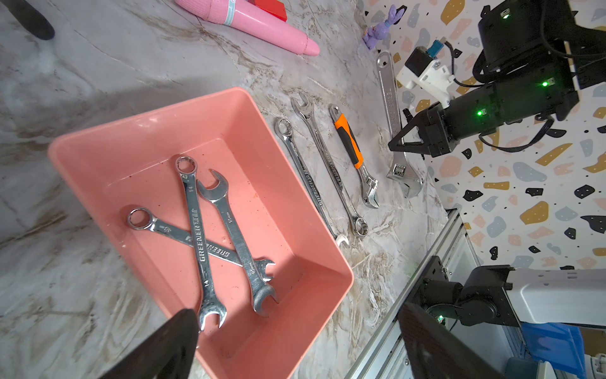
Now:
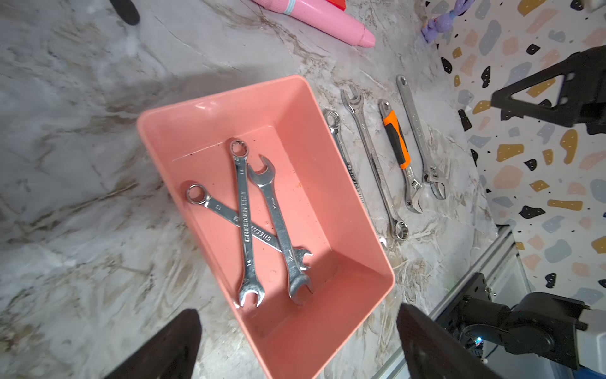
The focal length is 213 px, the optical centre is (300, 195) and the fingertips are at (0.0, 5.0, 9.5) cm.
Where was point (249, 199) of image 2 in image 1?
[201, 216]
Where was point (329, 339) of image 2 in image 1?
[295, 347]
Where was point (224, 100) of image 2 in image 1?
[164, 116]
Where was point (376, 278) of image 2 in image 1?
[337, 277]
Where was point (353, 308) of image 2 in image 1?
[318, 310]
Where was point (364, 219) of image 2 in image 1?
[319, 222]
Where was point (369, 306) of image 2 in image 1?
[332, 305]
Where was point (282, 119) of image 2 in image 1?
[230, 131]
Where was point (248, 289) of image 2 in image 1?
[208, 311]
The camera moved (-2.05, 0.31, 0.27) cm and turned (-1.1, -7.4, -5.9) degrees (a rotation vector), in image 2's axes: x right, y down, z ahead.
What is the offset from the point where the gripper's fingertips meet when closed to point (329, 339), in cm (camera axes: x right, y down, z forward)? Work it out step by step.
In image 1: (295, 347)
Lens distortion: small
Corrected for the turn = (295, 347) rotated by (1.1, 7.4, 5.9) degrees = (307, 341)
Shift in x = 307 - 329 = -22 px
Pixels from centre = 307 - 300 = 7 px
Depth = (focal length * move right - pixels from centre * move ahead) / shift = (213 * (-2.05) - 7 * 0.27) / (-22) = (-436.65 - 1.89) / (-22) = -438.54 / (-22) = 19.9 cm
Right of the camera ≈ 2.8 cm
Down from the camera ≈ 12.5 cm
Offset = (right, down, depth) - fingertips = (2.8, 12.5, 19.9) - (0.0, 5.0, 9.5) = (2.8, 7.5, 10.4) cm
Would the fingertips close on that exact spot? no
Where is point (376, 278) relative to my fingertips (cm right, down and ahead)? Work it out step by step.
In image 1: (337, 277)
Lens distortion: small
Corrected for the turn = (337, 277) rotated by (1.1, 7.4, 5.9) degrees = (357, 279)
Shift in x = 357 - 376 = -19 px
Pixels from centre = 357 - 300 = 57 px
Depth = (focal length * move right - pixels from centre * move ahead) / shift = (213 * (-2.05) - 57 * 0.27) / (-19) = (-436.65 - 15.39) / (-19) = -452.04 / (-19) = 23.8 cm
Right of the camera ≈ 8.5 cm
Down from the camera ≈ 8.6 cm
Offset = (right, down, depth) - fingertips = (8.5, 8.6, 23.8) - (0.0, 5.0, 9.5) = (8.5, 3.6, 14.3) cm
Would the fingertips close on that exact spot? no
